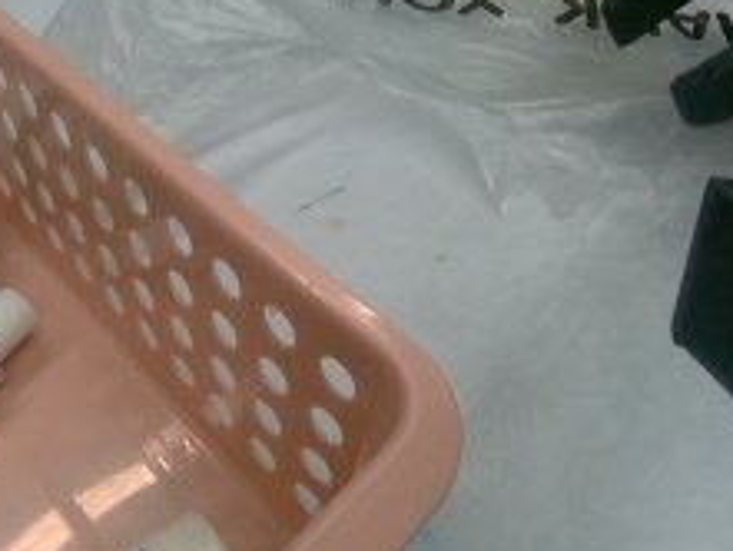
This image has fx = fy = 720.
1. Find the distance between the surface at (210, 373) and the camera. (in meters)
Approx. 0.16 meters
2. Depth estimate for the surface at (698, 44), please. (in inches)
Approx. 14 inches
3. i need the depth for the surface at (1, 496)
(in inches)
Approx. 7 inches
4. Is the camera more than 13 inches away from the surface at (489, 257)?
No
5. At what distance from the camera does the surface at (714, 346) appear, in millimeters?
Approx. 83 millimeters
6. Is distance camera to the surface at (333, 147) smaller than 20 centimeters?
No
